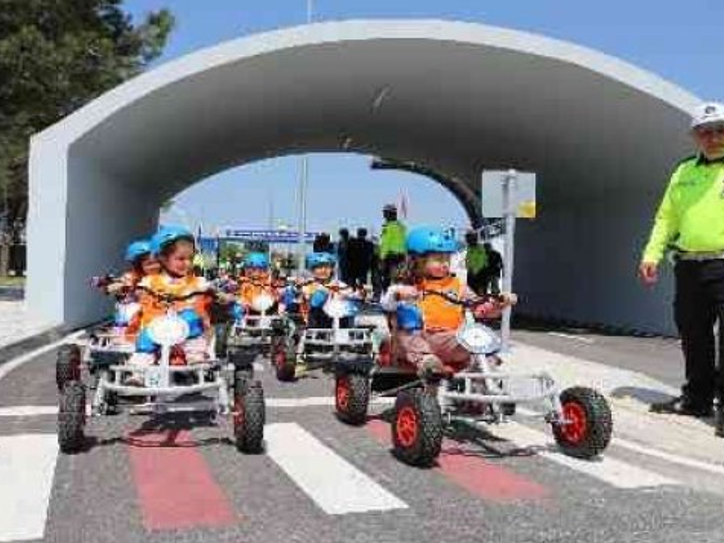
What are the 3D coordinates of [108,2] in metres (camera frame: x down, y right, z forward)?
(-6.65, -6.26, 23.86)

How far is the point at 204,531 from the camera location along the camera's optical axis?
4019mm

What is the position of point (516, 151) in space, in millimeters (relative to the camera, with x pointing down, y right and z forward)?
(-2619, 3362, 21301)

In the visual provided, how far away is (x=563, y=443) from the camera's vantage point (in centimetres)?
577

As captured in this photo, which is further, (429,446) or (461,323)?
(461,323)

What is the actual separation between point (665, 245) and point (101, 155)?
1173 cm

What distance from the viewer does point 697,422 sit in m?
6.62

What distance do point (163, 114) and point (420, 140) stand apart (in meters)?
9.33

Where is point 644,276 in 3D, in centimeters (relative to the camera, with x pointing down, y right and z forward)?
(3, 183, 634)

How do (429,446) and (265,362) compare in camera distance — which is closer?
(429,446)

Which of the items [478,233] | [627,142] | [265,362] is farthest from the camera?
[478,233]

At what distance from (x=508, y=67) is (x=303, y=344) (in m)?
7.44

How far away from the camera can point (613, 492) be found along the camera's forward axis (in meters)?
4.84

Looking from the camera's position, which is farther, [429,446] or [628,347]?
[628,347]

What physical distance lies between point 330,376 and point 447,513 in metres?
5.53

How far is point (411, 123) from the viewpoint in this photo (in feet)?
72.1

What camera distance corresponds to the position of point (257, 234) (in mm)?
32961

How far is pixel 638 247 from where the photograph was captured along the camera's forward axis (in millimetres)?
18650

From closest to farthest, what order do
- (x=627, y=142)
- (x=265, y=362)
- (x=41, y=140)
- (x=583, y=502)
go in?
(x=583, y=502), (x=265, y=362), (x=41, y=140), (x=627, y=142)

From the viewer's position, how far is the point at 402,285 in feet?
20.5

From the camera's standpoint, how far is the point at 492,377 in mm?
5595

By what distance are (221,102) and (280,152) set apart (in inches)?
417

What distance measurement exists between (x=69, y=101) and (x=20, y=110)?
78.1 inches
